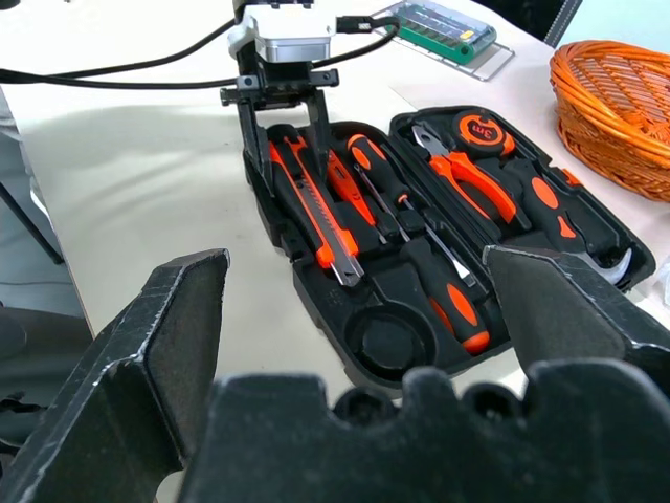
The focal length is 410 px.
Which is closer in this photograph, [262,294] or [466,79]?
[262,294]

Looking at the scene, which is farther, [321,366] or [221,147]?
[221,147]

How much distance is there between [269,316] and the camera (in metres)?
0.272

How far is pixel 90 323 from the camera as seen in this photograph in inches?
9.74

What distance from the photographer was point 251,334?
0.261 meters

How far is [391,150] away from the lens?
0.373m

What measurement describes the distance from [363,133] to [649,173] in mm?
276

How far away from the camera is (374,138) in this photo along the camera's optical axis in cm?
38.5

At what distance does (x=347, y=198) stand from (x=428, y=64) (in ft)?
1.109

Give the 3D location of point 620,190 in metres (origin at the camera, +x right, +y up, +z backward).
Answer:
(0.307, 0.062, -0.432)

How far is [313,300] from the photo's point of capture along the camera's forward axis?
0.258 meters

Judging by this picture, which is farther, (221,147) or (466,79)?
(466,79)

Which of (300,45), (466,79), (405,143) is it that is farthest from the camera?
(466,79)

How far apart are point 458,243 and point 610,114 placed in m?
0.213

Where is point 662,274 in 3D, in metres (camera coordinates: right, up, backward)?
(0.301, -0.023, -0.370)

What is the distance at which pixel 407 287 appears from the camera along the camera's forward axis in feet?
0.921

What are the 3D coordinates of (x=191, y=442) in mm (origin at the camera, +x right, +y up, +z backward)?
(-22, -31, -65)

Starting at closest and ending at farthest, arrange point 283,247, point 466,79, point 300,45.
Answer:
point 300,45 < point 283,247 < point 466,79

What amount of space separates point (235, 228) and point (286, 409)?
28.0cm

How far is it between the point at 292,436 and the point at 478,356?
0.778 ft

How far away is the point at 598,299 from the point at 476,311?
22.5 centimetres

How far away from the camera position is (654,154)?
1.191ft

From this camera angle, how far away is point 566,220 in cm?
34.1
